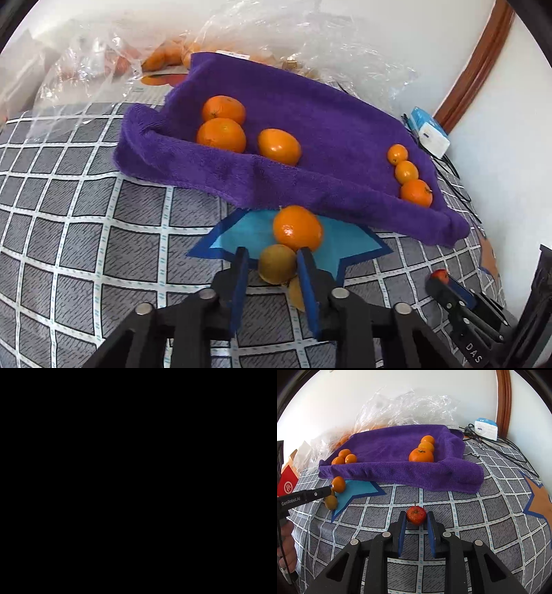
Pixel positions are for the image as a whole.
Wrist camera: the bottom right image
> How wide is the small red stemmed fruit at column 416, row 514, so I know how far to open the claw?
Around 0.023 m across.
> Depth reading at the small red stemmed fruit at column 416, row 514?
Around 0.109 m.
